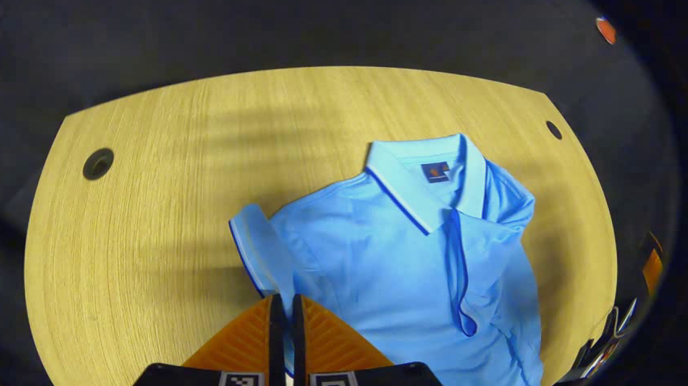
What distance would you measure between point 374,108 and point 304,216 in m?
0.202

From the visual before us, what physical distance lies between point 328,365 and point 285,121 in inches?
11.69

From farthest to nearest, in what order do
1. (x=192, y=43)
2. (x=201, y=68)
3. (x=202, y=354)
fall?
(x=201, y=68), (x=192, y=43), (x=202, y=354)

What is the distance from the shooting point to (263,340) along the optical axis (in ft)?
0.287

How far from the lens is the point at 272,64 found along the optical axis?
1.097 feet

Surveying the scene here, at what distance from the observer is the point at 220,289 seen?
206mm

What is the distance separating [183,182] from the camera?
0.246 m

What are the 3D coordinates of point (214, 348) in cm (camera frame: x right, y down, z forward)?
(-4.8, 7.2, 7.6)

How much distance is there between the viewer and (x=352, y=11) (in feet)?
0.873

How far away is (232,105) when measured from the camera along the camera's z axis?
30.5cm

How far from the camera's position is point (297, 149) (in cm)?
29.0

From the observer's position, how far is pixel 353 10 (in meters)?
0.263

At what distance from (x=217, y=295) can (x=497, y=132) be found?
1.566 feet

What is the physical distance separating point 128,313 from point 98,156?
253 mm

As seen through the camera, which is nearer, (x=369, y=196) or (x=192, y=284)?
(x=192, y=284)

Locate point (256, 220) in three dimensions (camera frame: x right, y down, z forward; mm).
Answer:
(-63, 22, 178)

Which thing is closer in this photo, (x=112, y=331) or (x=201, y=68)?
(x=112, y=331)

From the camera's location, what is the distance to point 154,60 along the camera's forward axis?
0.240 m

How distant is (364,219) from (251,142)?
16.3 centimetres

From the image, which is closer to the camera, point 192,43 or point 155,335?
point 155,335

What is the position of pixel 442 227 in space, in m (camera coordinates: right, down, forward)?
(0.109, 0.041, 0.266)

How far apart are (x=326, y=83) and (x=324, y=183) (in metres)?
0.186

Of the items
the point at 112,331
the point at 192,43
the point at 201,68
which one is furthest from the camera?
the point at 201,68
